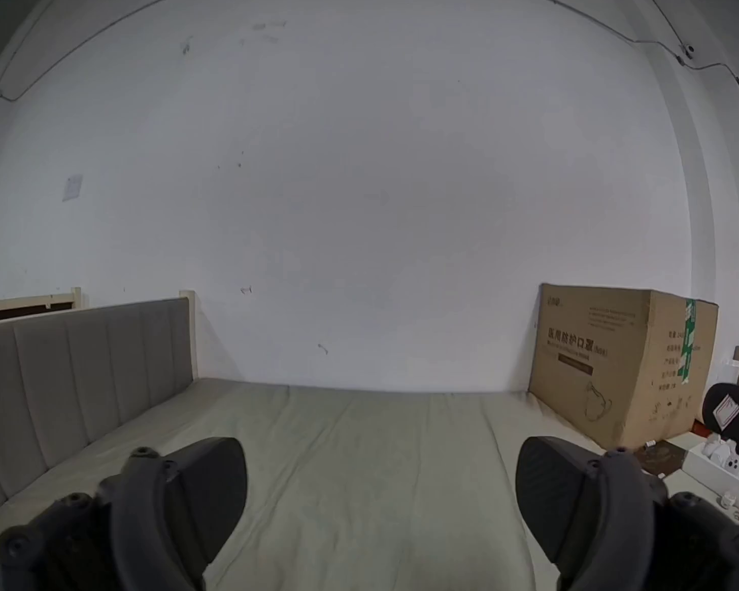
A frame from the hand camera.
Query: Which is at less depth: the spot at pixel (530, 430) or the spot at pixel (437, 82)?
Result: Of the spot at pixel (530, 430) and the spot at pixel (437, 82), the shallower in depth is the spot at pixel (530, 430).
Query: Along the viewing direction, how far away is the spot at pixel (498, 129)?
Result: The distance between the lens and the spot at pixel (498, 129) is 110.9 cm.
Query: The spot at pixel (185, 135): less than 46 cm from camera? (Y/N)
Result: N
